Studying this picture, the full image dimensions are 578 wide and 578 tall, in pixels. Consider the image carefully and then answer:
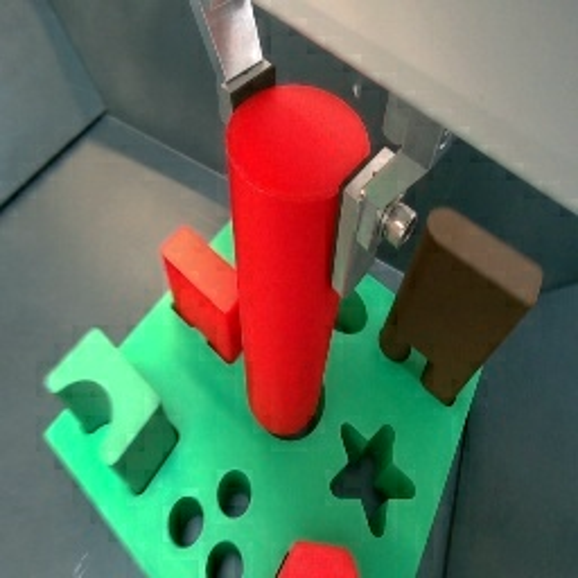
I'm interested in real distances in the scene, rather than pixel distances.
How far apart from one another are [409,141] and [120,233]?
34.9 cm

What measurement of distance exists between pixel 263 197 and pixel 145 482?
0.576 feet

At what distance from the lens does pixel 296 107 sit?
132 millimetres

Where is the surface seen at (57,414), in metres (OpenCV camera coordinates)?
(-0.187, 0.078, 0.290)

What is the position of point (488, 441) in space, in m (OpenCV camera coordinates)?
(0.166, 0.092, 0.281)

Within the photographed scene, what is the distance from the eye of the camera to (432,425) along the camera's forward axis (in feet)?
0.826

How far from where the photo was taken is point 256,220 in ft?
0.396

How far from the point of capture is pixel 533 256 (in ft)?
1.018

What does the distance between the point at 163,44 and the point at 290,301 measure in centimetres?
34.5

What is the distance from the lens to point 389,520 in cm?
22.2

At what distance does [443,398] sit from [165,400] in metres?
0.201

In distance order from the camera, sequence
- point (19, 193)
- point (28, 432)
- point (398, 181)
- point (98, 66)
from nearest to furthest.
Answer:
point (398, 181) → point (28, 432) → point (19, 193) → point (98, 66)

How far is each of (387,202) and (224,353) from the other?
0.182 meters

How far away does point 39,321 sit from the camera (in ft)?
1.071

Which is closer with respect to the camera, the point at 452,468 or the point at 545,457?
the point at 545,457

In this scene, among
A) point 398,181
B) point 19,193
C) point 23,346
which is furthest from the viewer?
point 19,193

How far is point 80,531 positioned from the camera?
25.4 cm

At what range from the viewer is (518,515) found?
0.241 metres

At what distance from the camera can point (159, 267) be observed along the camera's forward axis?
1.186 ft

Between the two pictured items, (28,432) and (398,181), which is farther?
(28,432)

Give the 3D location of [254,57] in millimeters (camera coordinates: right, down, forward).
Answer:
(-11, -67, 136)

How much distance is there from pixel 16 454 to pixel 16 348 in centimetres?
7.6

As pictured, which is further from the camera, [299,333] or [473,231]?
[473,231]
